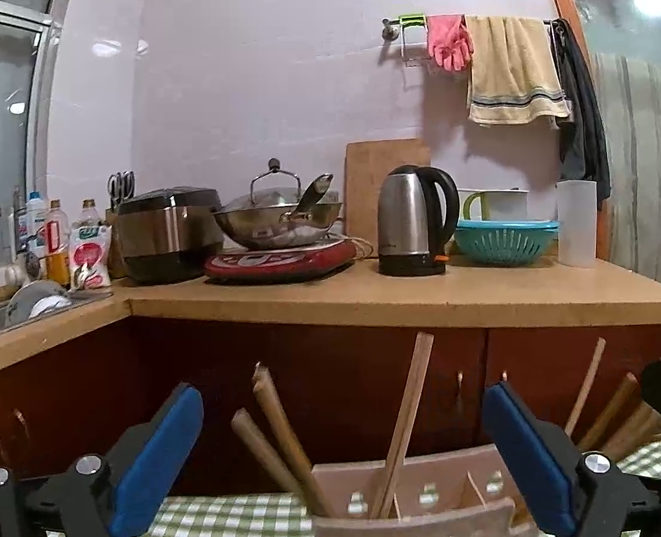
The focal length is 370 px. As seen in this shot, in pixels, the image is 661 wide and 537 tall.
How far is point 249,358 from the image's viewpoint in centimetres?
66.5

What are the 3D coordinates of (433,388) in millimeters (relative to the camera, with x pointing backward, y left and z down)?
(-570, -170, 198)

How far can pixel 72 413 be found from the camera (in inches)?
21.58

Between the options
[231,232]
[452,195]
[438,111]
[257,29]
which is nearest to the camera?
[452,195]

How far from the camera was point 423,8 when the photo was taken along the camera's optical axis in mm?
966

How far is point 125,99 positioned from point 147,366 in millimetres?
1212

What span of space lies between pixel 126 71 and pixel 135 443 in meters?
1.759

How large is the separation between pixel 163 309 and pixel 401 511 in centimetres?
61.5

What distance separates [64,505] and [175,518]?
0.403 m

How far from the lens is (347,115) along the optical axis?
43.48 inches

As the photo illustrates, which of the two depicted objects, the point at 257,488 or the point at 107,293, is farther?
the point at 107,293

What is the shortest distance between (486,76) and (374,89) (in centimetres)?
35.7

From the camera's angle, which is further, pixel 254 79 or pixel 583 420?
pixel 254 79

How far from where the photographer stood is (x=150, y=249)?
836 millimetres

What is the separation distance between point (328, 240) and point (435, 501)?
720mm

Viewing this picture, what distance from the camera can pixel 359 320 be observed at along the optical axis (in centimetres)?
57.5

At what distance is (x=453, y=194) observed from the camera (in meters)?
0.685

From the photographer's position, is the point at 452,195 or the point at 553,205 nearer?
the point at 452,195

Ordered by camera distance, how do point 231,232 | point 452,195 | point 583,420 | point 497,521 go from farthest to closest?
point 231,232
point 452,195
point 583,420
point 497,521

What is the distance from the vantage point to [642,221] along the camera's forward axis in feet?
3.482

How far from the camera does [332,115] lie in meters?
1.117

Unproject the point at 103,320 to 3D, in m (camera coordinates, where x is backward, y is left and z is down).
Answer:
(-0.657, 0.474, 0.101)

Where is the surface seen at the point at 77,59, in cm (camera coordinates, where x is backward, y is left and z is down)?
(-102.4, 100.5, -83.9)
